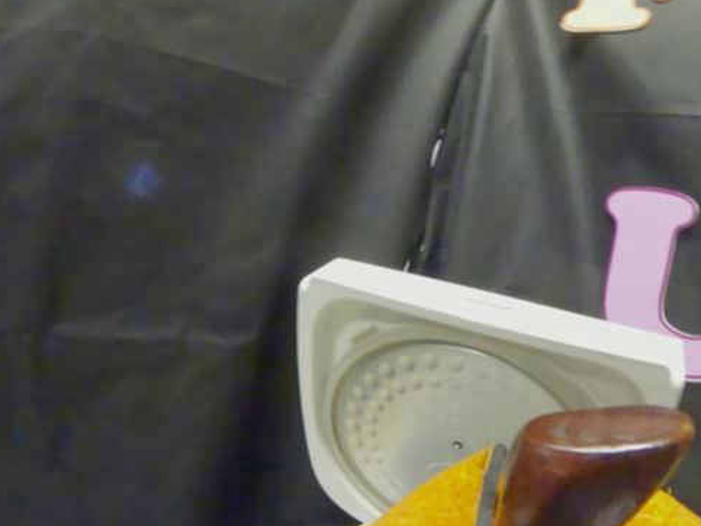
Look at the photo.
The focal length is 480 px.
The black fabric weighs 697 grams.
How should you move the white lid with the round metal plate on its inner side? Gently, by its outer rim
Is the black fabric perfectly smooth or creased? The black fabric is creased, with several folds in it.
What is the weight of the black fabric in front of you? 697 grams
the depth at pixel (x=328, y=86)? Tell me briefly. I'd say 78.4 cm.
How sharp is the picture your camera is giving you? Rather soft and slightly blurry
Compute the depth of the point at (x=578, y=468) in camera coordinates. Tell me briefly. Its depth is about 6.0 cm.
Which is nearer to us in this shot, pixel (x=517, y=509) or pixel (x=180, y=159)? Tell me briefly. Looks like pixel (x=517, y=509).
